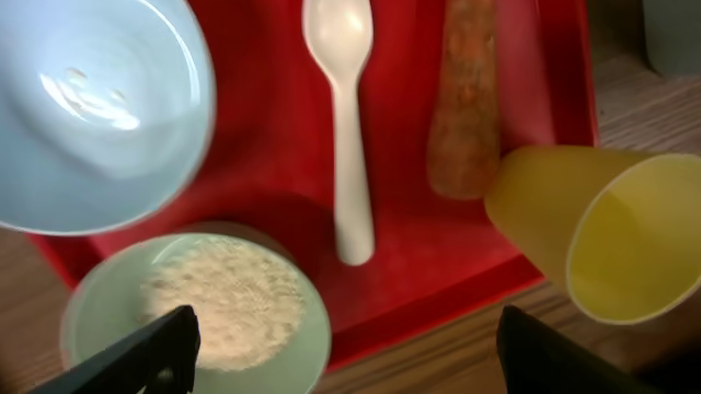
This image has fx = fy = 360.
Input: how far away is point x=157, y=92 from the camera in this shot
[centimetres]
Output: The depth is 16.9 cm.
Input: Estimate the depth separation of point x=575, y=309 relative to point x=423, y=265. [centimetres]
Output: by 3.7 cm
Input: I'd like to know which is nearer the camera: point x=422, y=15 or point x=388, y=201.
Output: Looks like point x=422, y=15.
